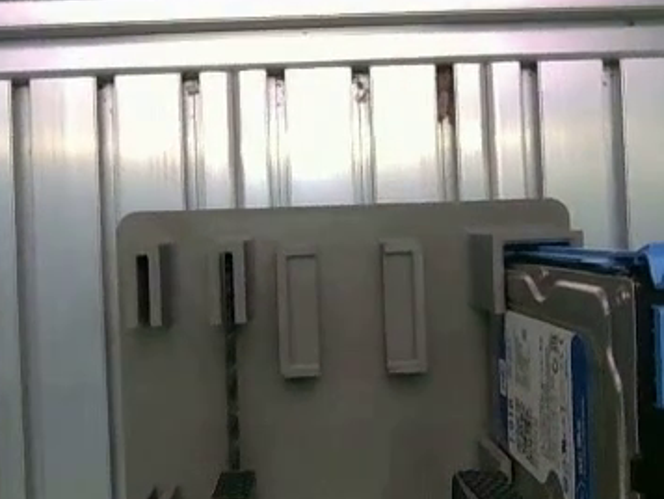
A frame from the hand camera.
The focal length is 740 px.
The distance from the camera to pixel (185, 140) is 344 mm.
The distance from the camera to pixel (222, 241) is 314 mm.
Pixel (265, 295) has a depth from the camera of 334 mm.
